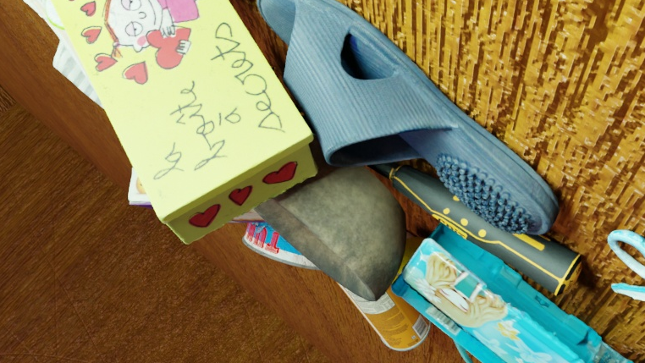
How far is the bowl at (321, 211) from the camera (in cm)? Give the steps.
Opposite edges: (269, 199), (381, 296)
True size ≈ 12.7 cm
Size in the image = √((381 - 269)² + (296 - 199)²) = 148 px
Focal length ≈ 780 px
Depth = focal length × true size / size in the image = 780 × 12.7 / 148 = 66.9 cm
